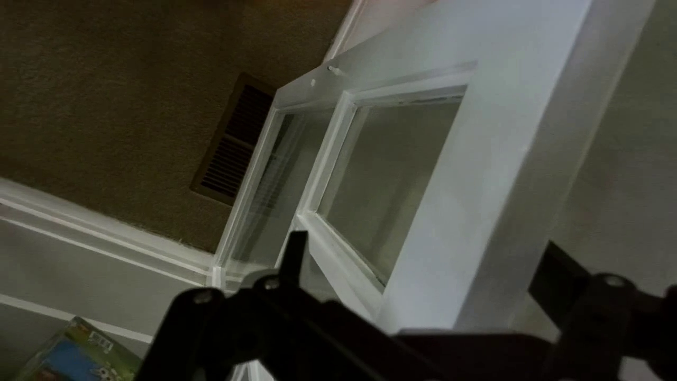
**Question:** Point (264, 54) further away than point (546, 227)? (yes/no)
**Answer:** yes

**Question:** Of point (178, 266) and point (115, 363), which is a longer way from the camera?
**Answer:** point (178, 266)

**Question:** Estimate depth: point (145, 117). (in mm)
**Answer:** 981 mm

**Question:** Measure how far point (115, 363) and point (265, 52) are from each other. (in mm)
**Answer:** 796 mm

